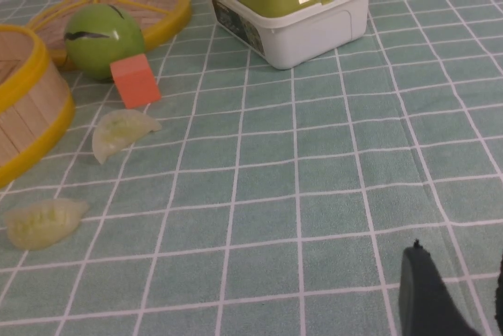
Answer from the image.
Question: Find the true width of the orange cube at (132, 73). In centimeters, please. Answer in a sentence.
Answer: The width across the orange cube at (132, 73) works out to 3.6 cm.

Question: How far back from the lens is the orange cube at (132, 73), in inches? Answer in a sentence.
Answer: The distance between the lens and the orange cube at (132, 73) is 15.9 in.

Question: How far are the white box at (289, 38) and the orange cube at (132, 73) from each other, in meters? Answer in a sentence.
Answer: A string stretched from the white box at (289, 38) to the orange cube at (132, 73) would measure 0.155 m.

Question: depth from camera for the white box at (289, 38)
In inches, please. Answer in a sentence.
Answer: The estimated depth of the white box at (289, 38) from the camera is 16.4 in.

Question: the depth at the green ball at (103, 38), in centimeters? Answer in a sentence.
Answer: The distance from the camera to the green ball at (103, 38) is 42.5 cm.

